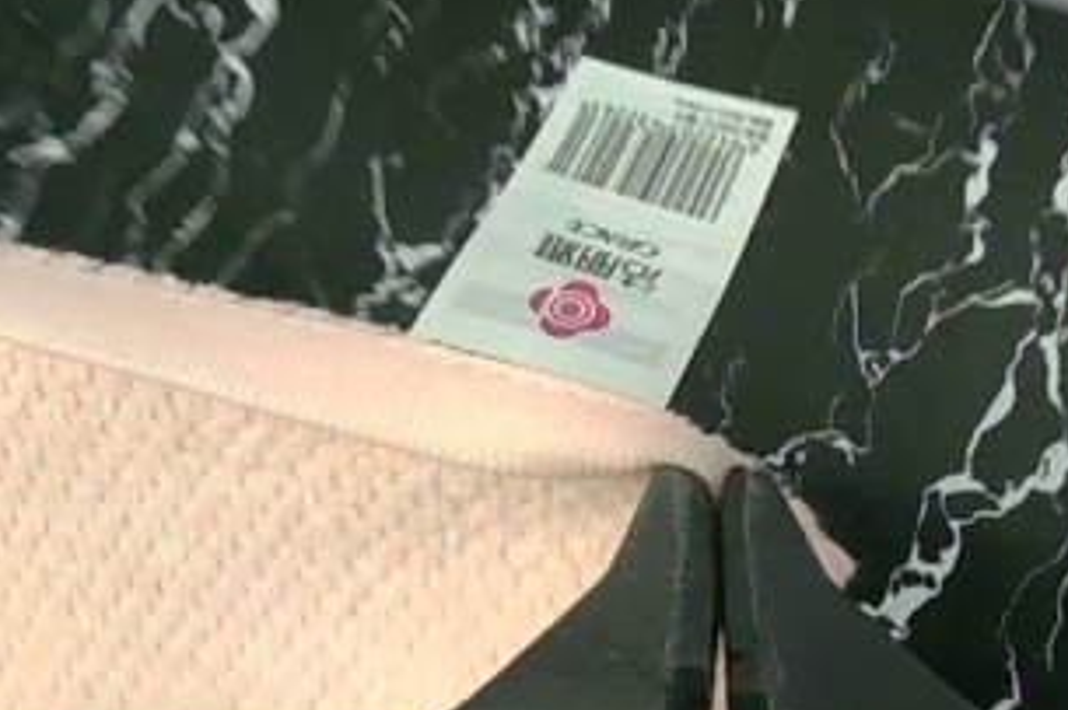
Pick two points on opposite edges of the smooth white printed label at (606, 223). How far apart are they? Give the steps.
Actual span ≈ 9.5 cm
Edge pixels: (513, 177), (726, 283)
Apparent span = √((726 - 513)² + (283 - 177)²) = 238 px
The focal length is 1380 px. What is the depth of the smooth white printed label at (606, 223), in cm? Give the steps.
Distance = focal length × actual span / apparent span = 1380 × 9.5 / 238 = 55.1 cm
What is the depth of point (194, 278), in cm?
52.5
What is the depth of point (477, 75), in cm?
55.2
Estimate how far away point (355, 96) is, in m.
0.552
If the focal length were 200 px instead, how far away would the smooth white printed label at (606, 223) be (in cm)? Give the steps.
Distance = focal length × actual span / apparent span = 200 × 9.5 / 238 = 8.0 cm
